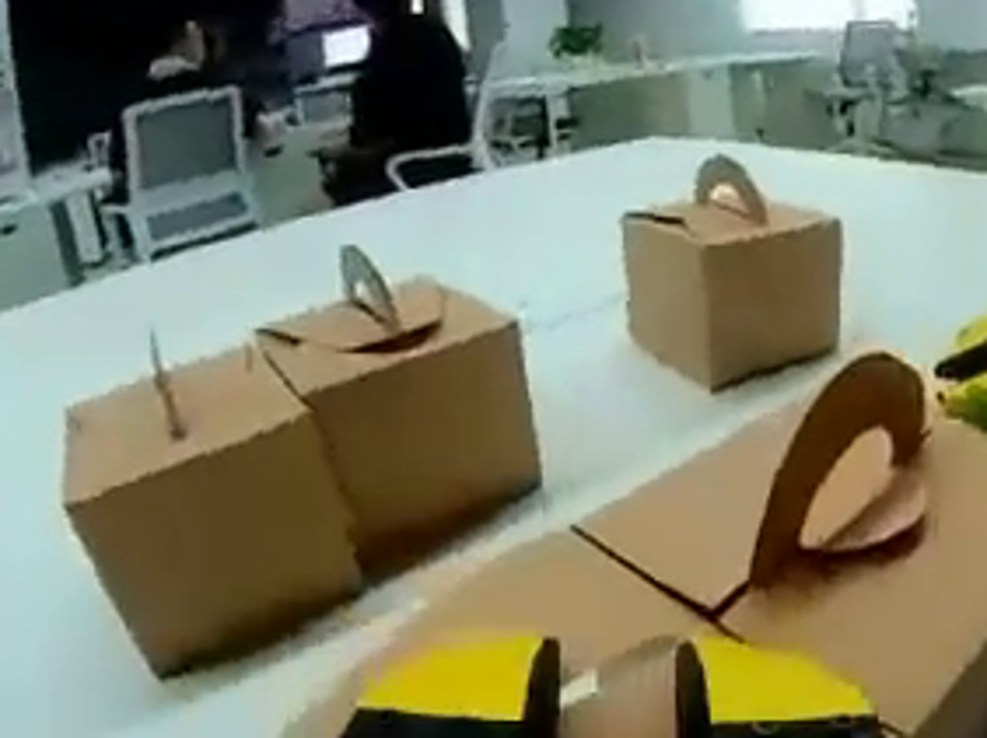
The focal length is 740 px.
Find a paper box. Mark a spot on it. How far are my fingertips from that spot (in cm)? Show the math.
Where the fingertips would meet: pixel (582, 588), depth ≈ 12.4 cm
Paper box: pixel (407, 369), depth ≈ 27.9 cm
Forward = object depth - fingertip depth = 27.9 - 12.4 = 15.5 cm
Right of the fingertips ≈ -7.1 cm
Down from the fingertips ≈ -2.5 cm
Straight-line distance = √(forward² + right² + down²) = √(15.5² + (-7.1)² + (-2.5)²) = 17.2 cm
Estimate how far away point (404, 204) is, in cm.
98.2
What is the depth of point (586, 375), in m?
0.437
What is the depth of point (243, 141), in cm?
231.8
